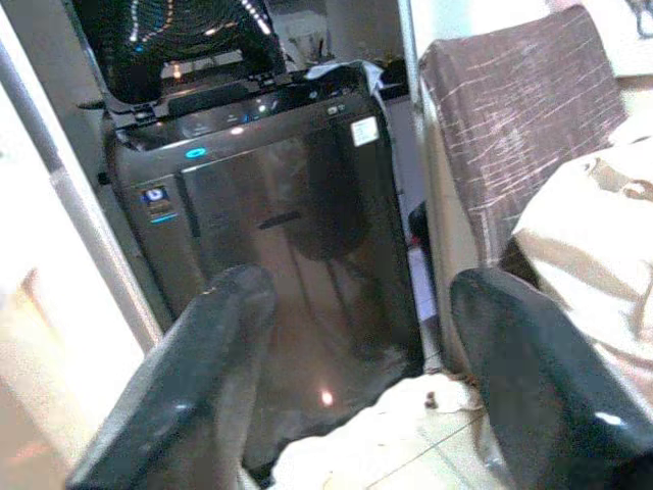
[request] So how far away from us is the spot at (x=442, y=67) in this picture?
[reply] The estimated depth of the spot at (x=442, y=67) from the camera is 24.8 in.
[request] Tell me how far into the scene the spot at (x=613, y=206) sits, measured from the camera.
[reply] In camera coordinates, the spot at (x=613, y=206) has a depth of 22.5 in.
[request] Camera-to-spot at (x=546, y=320) range?
[reply] The estimated depth of the spot at (x=546, y=320) from the camera is 2.8 in.
[request] Find the depth of the spot at (x=372, y=343).
[reply] Looking through the camera, the spot at (x=372, y=343) is about 41.0 in away.
[request] Need depth of the spot at (x=464, y=78) from the camera.
[reply] The camera's distance to the spot at (x=464, y=78) comes out to 24.7 in.
[request] How much larger is the depth of the spot at (x=313, y=292) than that of the spot at (x=492, y=193)?
[reply] Relative to the camera, the spot at (x=313, y=292) is deeper than the spot at (x=492, y=193) by 10.8 in.
